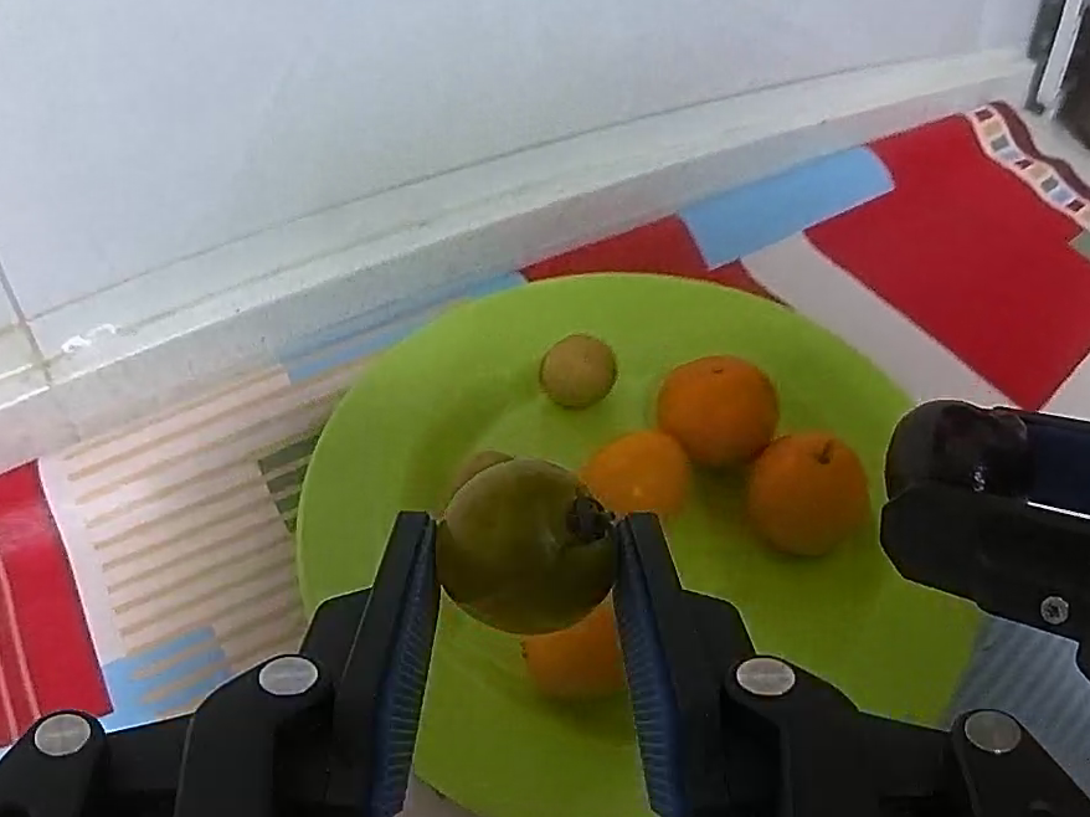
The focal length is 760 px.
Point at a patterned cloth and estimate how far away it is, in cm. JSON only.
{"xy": [116, 575], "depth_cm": 21.7}
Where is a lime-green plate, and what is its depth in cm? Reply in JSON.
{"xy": [550, 771], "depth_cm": 17.1}
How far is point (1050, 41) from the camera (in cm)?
50.3
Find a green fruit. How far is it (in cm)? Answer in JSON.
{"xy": [523, 541], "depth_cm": 10.5}
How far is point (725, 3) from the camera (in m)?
0.32
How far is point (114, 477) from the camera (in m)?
0.24
